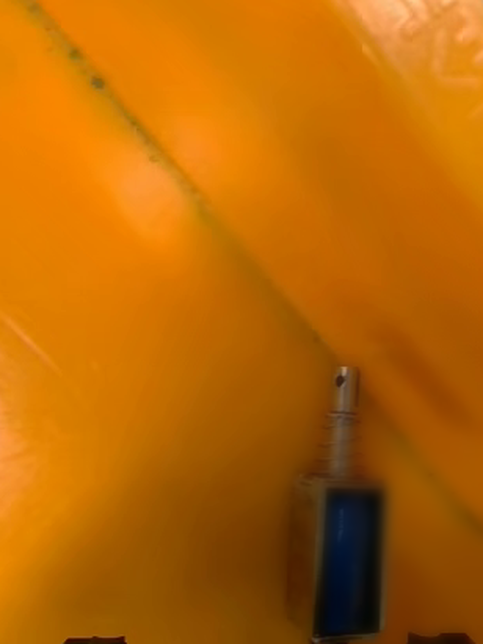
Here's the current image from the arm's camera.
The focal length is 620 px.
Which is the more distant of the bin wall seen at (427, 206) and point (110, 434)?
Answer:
point (110, 434)
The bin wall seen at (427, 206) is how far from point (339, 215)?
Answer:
about 0.019 meters
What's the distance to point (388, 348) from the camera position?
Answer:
about 0.108 meters
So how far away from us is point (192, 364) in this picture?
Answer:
about 0.124 meters
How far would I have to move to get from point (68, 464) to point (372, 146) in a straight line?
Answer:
about 0.082 meters
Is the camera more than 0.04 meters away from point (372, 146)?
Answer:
yep
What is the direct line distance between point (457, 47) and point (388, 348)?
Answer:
about 0.055 meters
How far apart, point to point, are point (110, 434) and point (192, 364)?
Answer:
about 0.021 meters
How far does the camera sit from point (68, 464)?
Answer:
about 0.118 meters
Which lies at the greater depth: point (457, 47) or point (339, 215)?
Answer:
point (339, 215)
